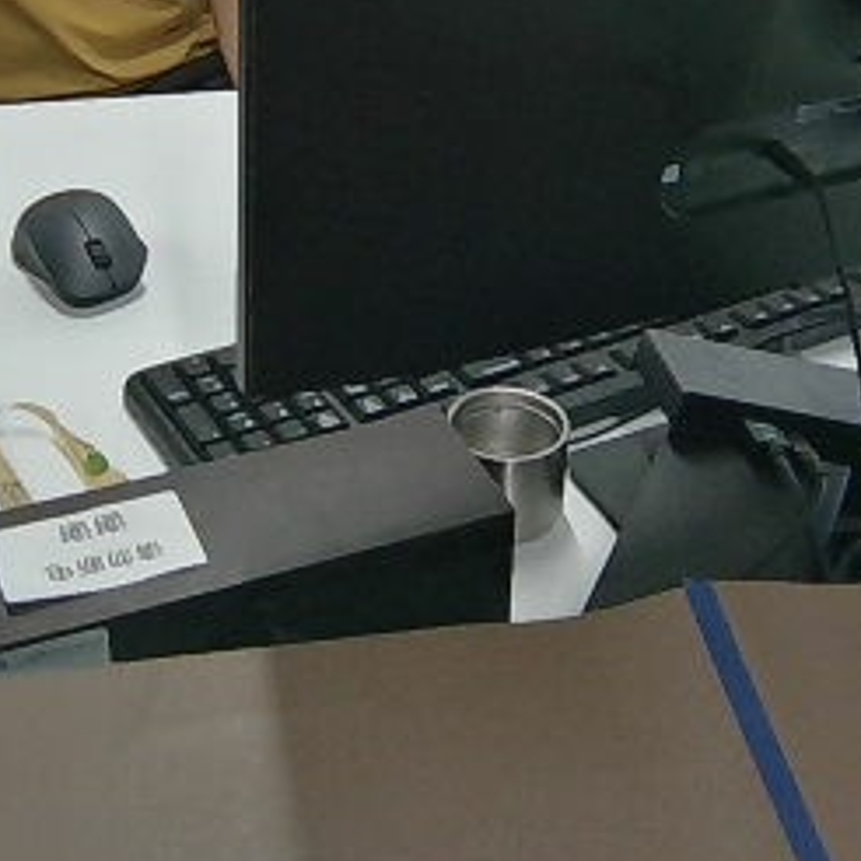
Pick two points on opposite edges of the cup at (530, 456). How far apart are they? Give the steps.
Physical span: about 6.6 cm
Endpoints: (490, 387), (562, 512)
Span in pixels = sqrt((562 - 490)^2 + (512 - 387)^2) = 144 px
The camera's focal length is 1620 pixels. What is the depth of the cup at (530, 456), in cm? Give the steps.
Distance = focal length * physical span / span in pixels = 1620 * 6.6 / 144 = 74.2 cm
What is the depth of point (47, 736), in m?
0.516
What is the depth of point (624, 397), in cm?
83.6
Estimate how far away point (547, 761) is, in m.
0.507
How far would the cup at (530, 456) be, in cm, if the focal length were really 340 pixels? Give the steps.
Distance = focal length * physical span / span in pixels = 340 * 6.6 / 144 = 15.6 cm
